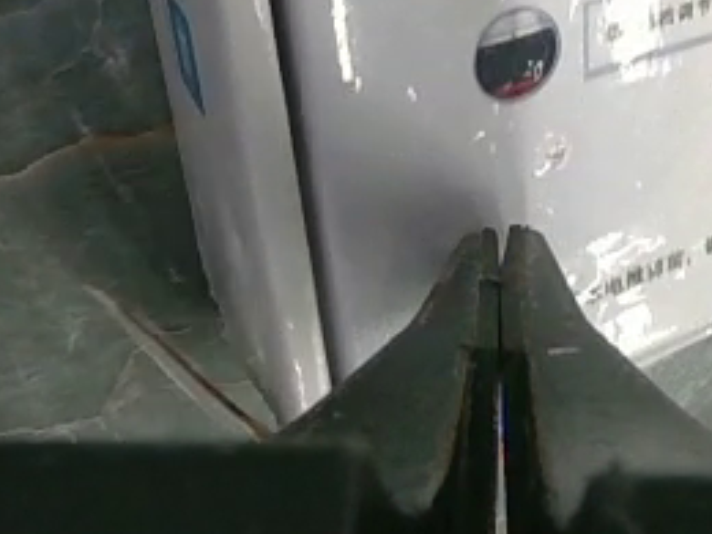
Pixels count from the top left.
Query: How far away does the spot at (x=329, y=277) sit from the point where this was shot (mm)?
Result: 151 mm
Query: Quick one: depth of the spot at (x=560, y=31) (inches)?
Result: 5.6 in
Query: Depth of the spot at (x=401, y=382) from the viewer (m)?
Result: 0.095 m
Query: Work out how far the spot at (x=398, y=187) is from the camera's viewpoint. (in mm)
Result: 147 mm
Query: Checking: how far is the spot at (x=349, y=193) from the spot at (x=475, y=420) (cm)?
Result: 6.0 cm
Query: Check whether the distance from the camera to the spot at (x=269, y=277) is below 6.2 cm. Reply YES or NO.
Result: NO
